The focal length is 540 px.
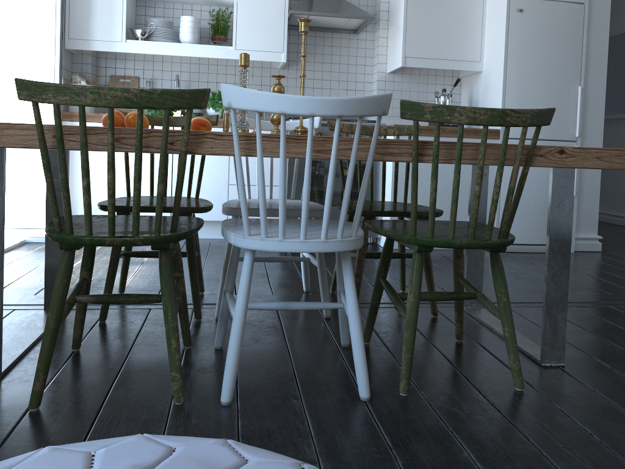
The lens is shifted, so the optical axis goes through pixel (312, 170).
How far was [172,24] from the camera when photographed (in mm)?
4103

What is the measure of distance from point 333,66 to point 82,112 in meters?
3.35

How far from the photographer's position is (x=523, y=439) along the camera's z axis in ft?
4.26

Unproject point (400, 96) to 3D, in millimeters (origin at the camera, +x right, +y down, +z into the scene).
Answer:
(726, -605, 4423)

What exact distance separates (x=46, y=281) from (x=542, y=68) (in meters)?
3.39

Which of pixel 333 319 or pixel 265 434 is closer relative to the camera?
pixel 265 434

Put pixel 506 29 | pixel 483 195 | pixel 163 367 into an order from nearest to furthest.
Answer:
pixel 163 367 → pixel 483 195 → pixel 506 29

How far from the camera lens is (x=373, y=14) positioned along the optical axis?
14.8 feet

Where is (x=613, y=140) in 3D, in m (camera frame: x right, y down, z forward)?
(3.31, -0.33, 5.91)

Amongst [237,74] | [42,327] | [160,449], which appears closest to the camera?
[160,449]

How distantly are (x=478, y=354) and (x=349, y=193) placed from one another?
850mm

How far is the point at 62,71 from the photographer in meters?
3.83

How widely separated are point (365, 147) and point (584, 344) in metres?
1.22

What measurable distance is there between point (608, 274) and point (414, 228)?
2.28 metres

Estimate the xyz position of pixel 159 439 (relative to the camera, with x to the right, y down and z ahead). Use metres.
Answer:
(-0.17, 0.30, 0.60)

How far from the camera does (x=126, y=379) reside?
5.06 ft

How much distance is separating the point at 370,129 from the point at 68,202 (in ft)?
5.22

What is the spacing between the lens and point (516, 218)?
3.85 meters

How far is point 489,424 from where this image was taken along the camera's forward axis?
1367 millimetres

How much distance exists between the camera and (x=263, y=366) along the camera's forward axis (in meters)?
1.67

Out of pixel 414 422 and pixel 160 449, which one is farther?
pixel 414 422

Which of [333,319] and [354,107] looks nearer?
[354,107]

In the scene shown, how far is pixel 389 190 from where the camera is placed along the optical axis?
377 centimetres
